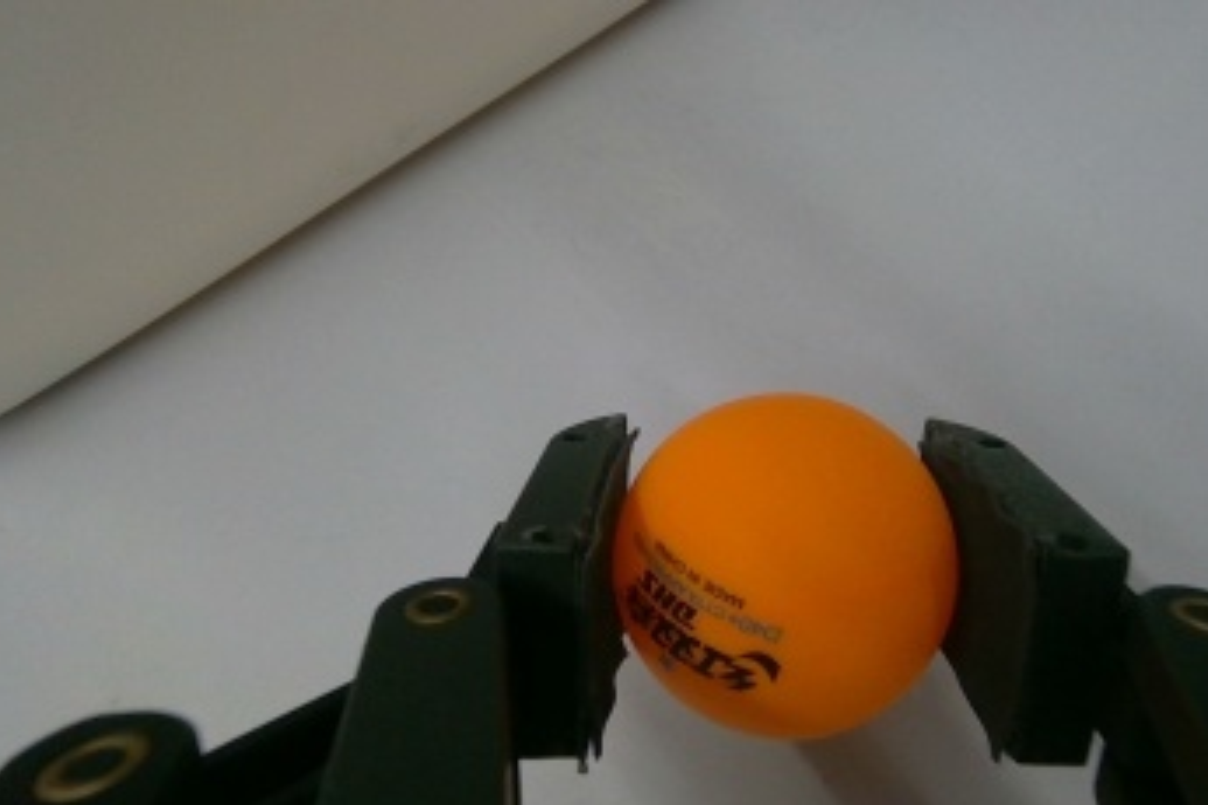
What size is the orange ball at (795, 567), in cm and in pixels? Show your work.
Physical span ≈ 3.2 cm
Edge pixels: (614, 567), (954, 567)
Apparent span = 954 − 614 = 340 px
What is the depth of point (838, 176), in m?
0.171
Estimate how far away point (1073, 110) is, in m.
0.171
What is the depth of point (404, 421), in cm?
15.7
